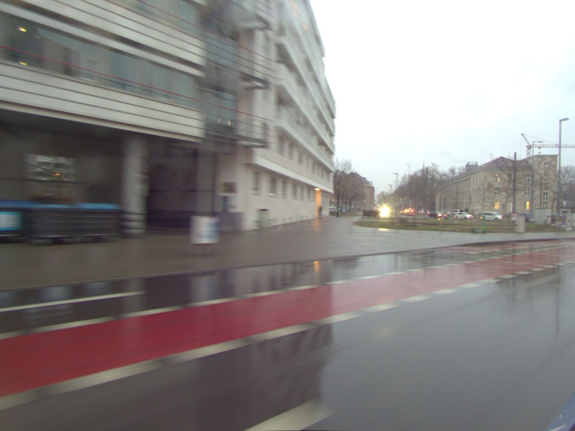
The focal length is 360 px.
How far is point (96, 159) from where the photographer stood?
23967 millimetres

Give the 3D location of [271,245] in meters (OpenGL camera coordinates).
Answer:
(-0.63, -1.14, -14.22)

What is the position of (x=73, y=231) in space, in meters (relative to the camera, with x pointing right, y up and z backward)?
(-7.42, -0.52, -12.75)

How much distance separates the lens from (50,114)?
12.8 meters

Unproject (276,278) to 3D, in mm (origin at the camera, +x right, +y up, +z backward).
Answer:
(-825, -4675, -27621)

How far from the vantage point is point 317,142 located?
4221 centimetres

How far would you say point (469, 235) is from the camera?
20.4m

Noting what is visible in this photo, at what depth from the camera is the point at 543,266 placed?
10.2 metres

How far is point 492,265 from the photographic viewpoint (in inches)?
402

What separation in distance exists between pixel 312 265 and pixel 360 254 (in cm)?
363

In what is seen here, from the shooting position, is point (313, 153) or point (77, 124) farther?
point (313, 153)

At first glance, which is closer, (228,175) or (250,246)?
(250,246)

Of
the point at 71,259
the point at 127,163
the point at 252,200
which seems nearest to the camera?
the point at 71,259

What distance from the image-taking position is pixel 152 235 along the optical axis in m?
16.2

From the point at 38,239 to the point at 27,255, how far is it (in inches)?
74.2

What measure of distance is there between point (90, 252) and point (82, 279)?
12.9 feet

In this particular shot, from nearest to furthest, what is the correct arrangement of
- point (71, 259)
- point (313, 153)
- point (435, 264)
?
point (71, 259) < point (435, 264) < point (313, 153)

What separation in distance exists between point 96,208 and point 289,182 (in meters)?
19.4

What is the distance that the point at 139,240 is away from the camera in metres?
14.4

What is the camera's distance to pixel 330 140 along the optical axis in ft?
163

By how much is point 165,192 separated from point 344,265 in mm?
15284

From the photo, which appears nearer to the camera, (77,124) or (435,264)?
(435,264)

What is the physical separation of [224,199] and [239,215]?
54.0 inches
